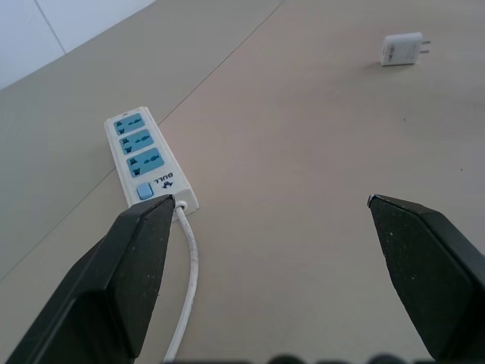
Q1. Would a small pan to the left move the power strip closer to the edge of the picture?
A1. No

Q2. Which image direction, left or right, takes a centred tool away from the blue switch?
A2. Right

